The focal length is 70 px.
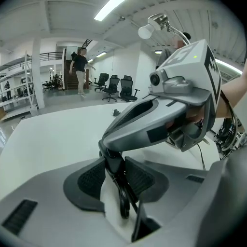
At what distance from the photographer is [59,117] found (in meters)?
0.221

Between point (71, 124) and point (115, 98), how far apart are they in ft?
11.426

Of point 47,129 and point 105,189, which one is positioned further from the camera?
point 47,129

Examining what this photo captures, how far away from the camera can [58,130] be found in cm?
17.1

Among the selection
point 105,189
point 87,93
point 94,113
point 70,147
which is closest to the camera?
point 105,189

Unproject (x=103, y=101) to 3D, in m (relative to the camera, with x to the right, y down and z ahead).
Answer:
(-0.855, -0.982, 2.998)

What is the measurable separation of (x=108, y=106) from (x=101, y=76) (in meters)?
4.256

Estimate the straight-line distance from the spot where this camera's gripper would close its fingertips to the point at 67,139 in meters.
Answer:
0.149

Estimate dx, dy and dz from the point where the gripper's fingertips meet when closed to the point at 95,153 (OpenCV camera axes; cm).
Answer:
(-5.5, 1.6, 3.7)

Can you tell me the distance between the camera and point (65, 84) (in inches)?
121.43

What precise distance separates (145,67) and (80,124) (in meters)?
3.808

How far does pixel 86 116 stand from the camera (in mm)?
262

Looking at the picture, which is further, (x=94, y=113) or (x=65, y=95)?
(x=65, y=95)

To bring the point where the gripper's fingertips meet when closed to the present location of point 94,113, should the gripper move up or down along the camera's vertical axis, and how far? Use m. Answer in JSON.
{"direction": "up", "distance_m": 0.096}

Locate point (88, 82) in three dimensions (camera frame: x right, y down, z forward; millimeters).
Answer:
(-2189, -2614, 3914)

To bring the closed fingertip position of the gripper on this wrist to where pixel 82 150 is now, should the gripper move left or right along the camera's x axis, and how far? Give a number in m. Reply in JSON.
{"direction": "left", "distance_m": 0.086}

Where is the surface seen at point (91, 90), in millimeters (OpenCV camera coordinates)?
(-1846, -1961, 3790)

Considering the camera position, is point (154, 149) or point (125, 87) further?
point (125, 87)

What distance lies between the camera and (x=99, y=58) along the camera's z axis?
3.868 meters

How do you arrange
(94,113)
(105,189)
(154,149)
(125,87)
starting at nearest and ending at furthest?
(105,189), (154,149), (94,113), (125,87)

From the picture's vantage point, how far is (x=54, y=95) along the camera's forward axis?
2512 millimetres

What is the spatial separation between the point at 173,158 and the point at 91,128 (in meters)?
0.253

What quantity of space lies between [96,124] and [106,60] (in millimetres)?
5157

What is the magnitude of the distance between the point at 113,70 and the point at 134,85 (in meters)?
1.709

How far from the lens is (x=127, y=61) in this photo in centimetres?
275.0

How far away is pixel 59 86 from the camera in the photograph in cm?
334.5

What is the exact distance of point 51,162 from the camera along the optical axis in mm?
99
